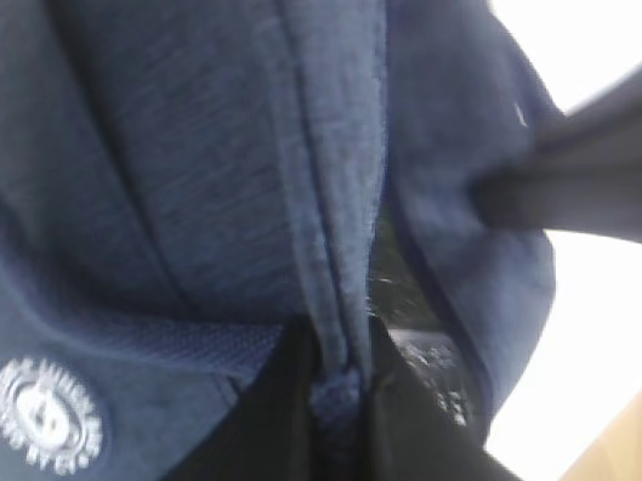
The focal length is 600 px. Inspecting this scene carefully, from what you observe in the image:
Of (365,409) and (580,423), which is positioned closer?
(365,409)

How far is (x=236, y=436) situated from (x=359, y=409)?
21 millimetres

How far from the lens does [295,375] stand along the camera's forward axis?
94 millimetres

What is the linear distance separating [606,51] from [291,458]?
340mm

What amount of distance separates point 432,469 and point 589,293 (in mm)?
419

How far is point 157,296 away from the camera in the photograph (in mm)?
138

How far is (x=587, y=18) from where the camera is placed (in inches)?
13.10

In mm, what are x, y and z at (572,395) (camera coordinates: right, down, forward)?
(173, 106, 422)

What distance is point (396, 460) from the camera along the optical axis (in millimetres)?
73

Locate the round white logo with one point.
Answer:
(47,418)

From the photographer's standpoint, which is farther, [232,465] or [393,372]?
[393,372]

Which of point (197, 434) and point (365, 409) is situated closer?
point (365, 409)

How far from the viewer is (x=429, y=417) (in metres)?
0.083

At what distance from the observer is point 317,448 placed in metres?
0.090

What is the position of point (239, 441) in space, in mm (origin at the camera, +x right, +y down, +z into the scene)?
(-10, 25, 77)

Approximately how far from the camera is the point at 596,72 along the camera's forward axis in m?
0.339

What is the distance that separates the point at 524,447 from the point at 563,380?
0.190 ft

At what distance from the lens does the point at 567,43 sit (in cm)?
33.4
